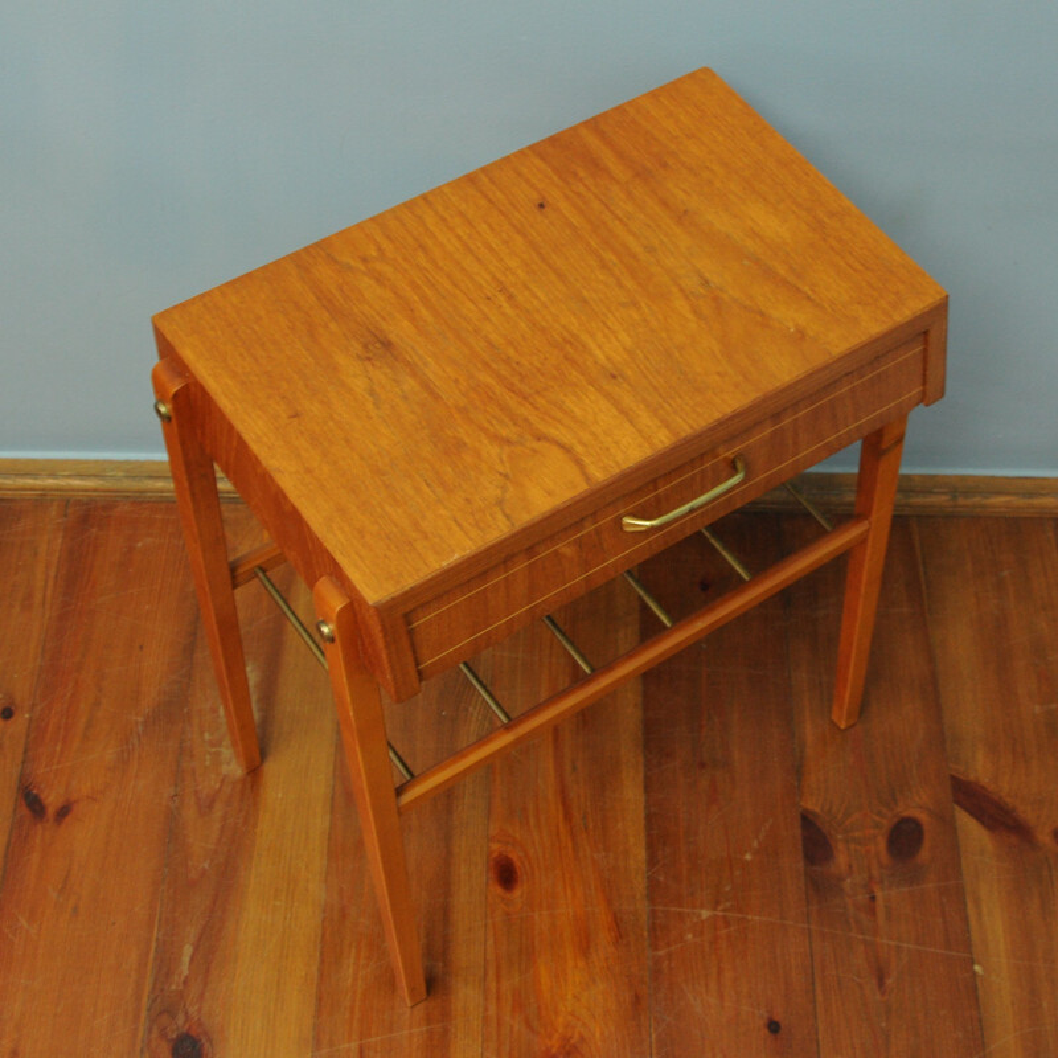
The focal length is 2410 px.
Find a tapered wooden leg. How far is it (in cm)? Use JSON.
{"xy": [373, 783], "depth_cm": 179.6}
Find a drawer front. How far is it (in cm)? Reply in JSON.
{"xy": [652, 500], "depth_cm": 171.7}
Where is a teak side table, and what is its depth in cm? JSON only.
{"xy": [537, 414], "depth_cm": 170.9}
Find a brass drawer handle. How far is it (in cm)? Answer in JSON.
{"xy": [689, 507], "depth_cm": 172.8}
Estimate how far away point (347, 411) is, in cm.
171.7
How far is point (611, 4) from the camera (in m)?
1.943
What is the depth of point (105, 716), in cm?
225.9
